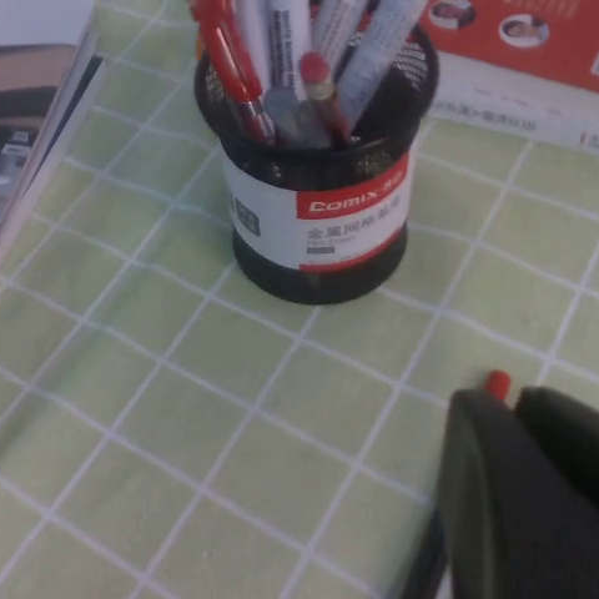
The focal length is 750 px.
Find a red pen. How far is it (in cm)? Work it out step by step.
Location: (214, 24)
Opposite edges: (218, 75), (252, 64)
Size in the image = √((252 - 218)² + (75 - 64)²) = 36 px
Actual size ≈ 1.3 cm
Distance from the camera = focal length × actual size / size in the image = 750 × 1.3 / 36 = 27.1 cm
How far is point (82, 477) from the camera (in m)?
0.314
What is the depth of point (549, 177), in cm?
37.0
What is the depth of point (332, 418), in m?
0.315
